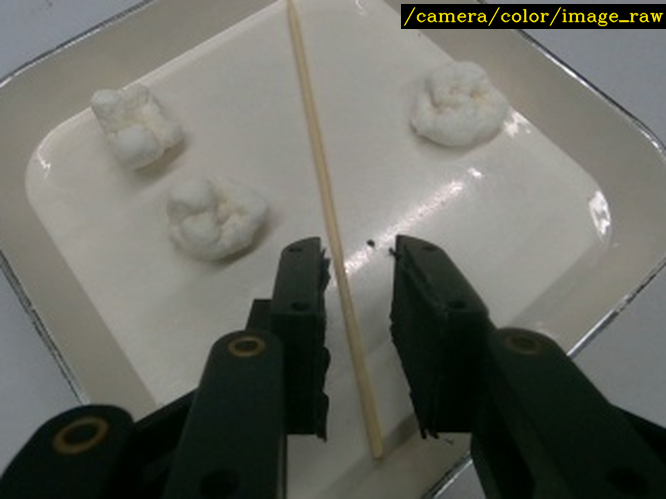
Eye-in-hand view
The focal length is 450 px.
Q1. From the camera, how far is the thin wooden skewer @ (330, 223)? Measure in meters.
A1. 0.126

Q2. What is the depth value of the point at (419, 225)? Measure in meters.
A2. 0.128

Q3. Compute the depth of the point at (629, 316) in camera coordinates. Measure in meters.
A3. 0.123

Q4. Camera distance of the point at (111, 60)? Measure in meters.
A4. 0.133

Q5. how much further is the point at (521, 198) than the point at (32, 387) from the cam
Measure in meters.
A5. 0.024

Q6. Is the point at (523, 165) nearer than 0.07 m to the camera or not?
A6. No

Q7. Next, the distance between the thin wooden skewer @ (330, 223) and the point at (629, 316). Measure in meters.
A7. 0.084

